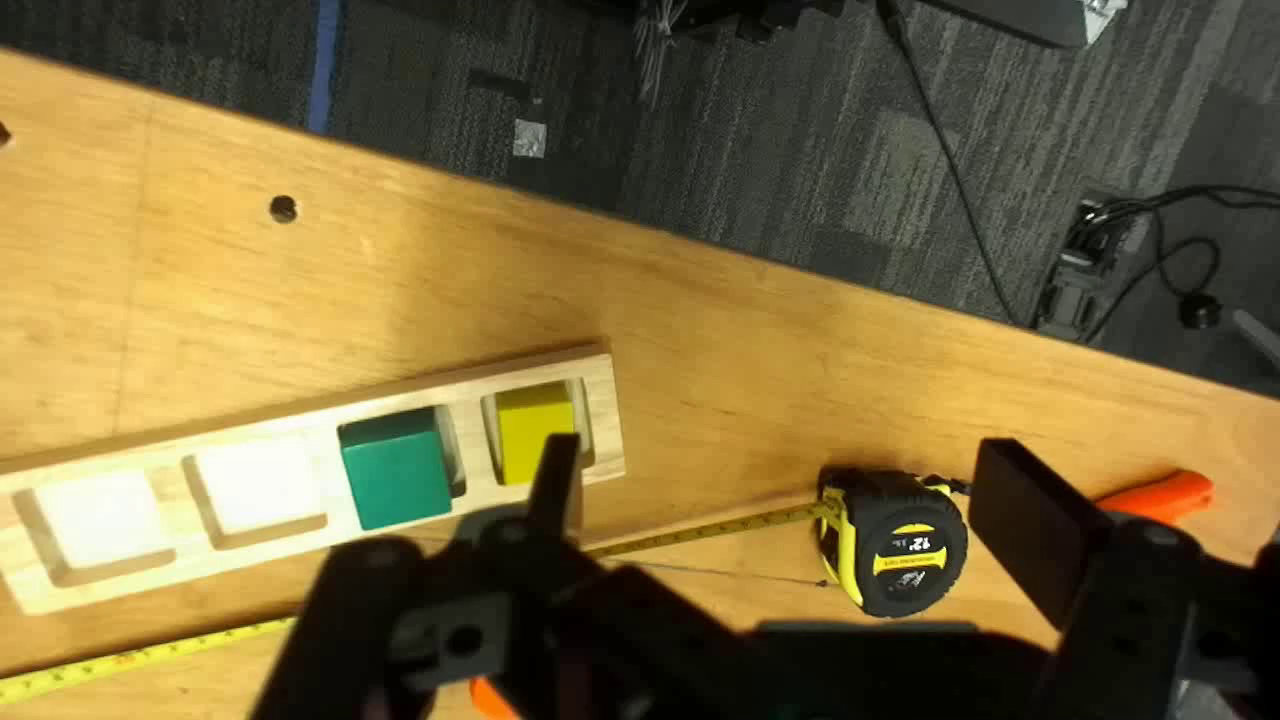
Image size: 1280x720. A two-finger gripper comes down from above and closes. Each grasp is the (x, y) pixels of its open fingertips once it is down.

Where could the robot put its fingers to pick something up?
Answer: [[815, 581], [938, 454]]

